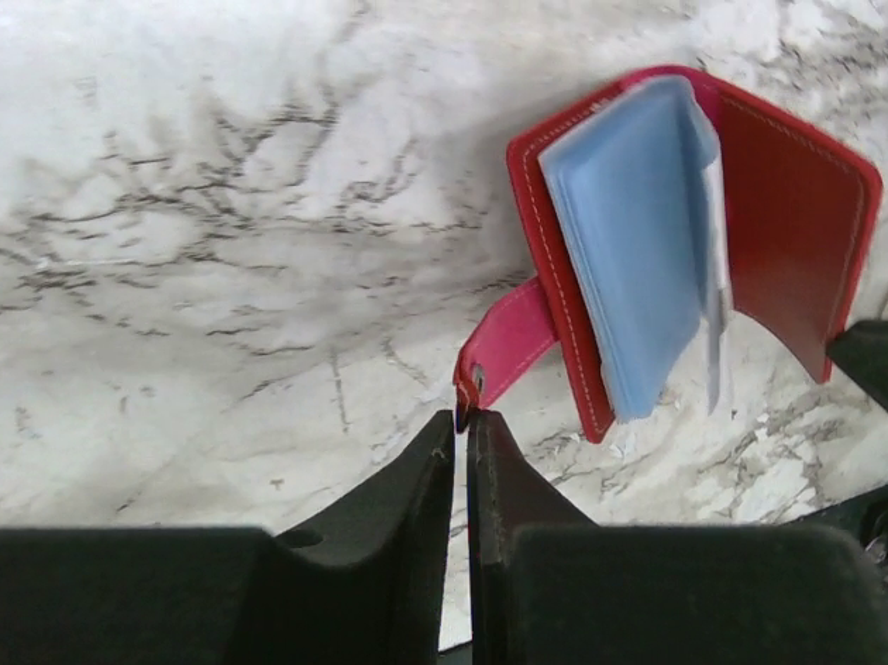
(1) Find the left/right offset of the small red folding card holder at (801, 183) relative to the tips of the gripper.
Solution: My estimate is 0.094 meters to the right.
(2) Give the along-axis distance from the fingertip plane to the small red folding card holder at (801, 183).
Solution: Approx. 0.062 meters.
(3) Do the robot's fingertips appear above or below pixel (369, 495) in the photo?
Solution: The robot's fingertips appear above pixel (369, 495) in the photo.
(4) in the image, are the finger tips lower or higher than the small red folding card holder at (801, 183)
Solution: The finger tips are lower in the image.
